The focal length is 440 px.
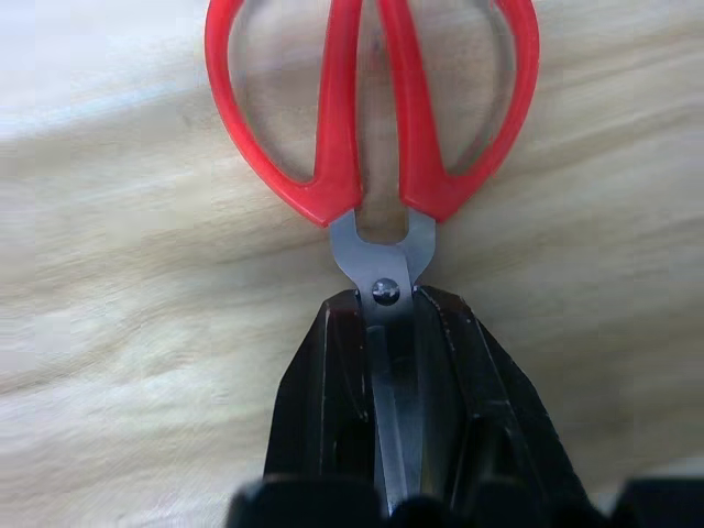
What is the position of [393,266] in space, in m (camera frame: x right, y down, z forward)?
(0.009, 0.000, 0.099)

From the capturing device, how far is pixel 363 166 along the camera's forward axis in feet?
0.38

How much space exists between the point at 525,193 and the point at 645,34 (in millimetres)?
62

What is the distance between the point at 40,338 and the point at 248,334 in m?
0.06

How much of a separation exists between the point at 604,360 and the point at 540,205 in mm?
43

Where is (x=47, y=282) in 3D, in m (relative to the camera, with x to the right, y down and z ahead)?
(-0.081, 0.004, 0.115)

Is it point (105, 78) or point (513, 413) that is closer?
point (513, 413)

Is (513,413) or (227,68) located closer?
(513,413)

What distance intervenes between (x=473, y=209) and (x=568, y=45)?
0.06m

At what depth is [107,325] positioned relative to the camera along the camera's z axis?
0.11 metres

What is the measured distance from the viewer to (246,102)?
0.12 m

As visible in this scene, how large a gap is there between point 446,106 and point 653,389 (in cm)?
9.1

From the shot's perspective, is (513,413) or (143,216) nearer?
(513,413)

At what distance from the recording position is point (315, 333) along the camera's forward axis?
0.08 meters

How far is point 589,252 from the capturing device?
0.11 m

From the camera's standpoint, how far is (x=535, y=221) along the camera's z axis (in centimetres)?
11.5

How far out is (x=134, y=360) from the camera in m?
0.11

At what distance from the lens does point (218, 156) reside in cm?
11.9

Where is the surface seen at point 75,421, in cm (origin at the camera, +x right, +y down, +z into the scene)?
(-7.0, 3.9, 10.9)

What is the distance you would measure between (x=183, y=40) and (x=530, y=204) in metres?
0.11

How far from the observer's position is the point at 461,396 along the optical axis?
0.220ft
